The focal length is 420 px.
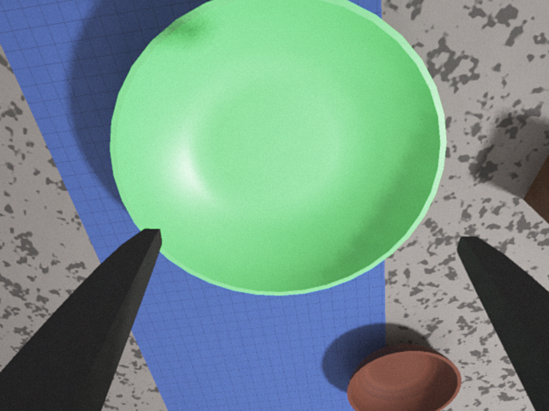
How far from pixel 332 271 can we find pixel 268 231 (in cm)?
5.0

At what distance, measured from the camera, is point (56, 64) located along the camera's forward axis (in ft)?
0.772

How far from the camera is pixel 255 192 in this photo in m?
0.274

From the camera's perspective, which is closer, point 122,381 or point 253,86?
point 253,86

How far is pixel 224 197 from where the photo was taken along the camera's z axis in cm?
27.5

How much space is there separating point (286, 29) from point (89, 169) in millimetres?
152

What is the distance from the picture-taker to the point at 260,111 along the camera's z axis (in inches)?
9.70

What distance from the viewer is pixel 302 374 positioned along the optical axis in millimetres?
375

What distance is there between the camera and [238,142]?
0.841 ft

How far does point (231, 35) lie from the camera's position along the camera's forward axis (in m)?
0.211

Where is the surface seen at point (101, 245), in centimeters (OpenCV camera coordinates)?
(-12.4, 2.9, 30.0)

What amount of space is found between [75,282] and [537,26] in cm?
34.4

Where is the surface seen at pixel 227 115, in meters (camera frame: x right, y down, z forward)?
(-0.028, -0.053, 0.247)

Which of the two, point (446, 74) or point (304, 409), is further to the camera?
point (304, 409)

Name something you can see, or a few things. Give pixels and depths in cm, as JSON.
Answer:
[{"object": "bowl", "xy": [278, 143], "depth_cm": 25.7}]

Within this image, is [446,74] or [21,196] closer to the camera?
[446,74]

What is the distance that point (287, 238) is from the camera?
0.284 meters

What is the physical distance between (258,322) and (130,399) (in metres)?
0.157
